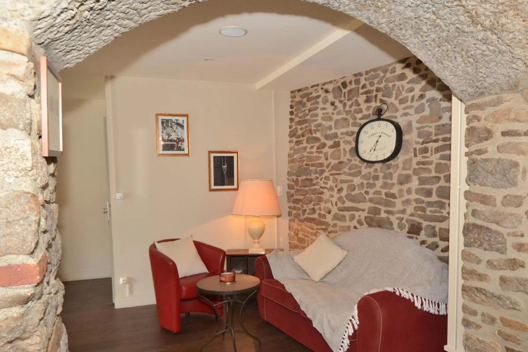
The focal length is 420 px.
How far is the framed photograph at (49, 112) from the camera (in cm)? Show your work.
Edges: (46, 56), (48, 157)
Real size: about 34.5 cm
Size in pixels = sqrt((48 - 46)^2 + (157 - 56)^2) = 101 px
Distance from the camera = focal length * real size / size in pixels = 420 * 34.5 / 101 = 143.5 cm
